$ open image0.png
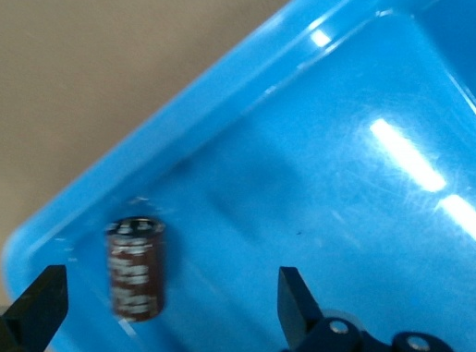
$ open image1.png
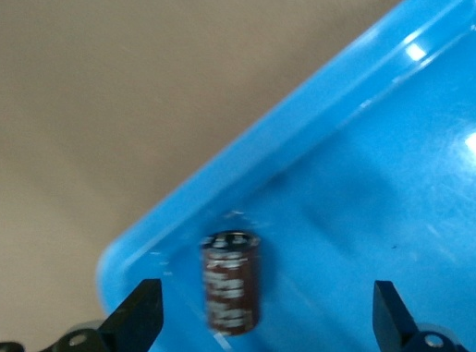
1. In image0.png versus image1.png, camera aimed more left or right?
right
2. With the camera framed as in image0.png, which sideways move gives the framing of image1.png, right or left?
left
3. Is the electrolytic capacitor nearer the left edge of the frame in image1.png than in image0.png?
no
